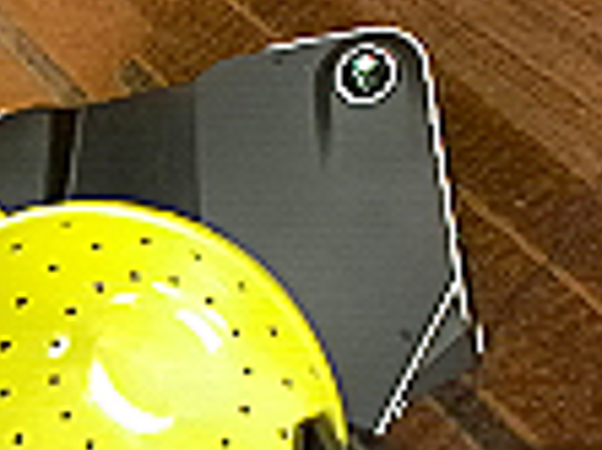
distance camera to the spot at (x=290, y=311) (centimetres):
14.1
the spot at (x=252, y=208) depth (from camera) (centimetres):
45.6
farther from viewpoint the spot at (x=599, y=387) vs the spot at (x=29, y=365):
spot at (x=599, y=387)
lens-to-spot at (x=170, y=35) distance (centimetres):
83.0
measured depth of the spot at (x=46, y=13) (centimetres):
90.3
